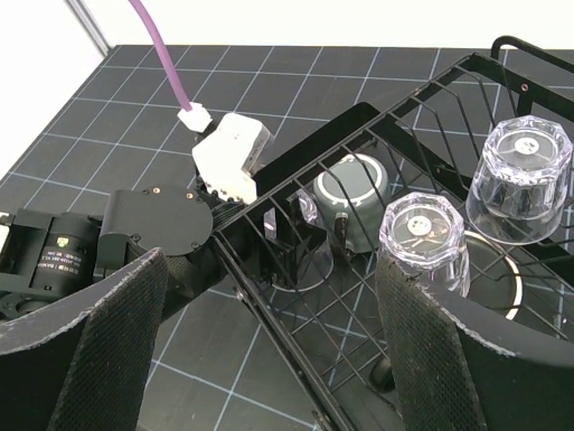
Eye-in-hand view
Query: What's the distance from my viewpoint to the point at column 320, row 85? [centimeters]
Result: 76.6
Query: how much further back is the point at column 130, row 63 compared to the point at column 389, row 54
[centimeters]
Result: 20.4
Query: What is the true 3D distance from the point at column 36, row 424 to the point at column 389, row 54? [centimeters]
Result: 79.9
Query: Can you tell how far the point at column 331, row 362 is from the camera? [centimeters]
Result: 49.3
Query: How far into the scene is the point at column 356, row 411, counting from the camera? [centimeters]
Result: 45.9
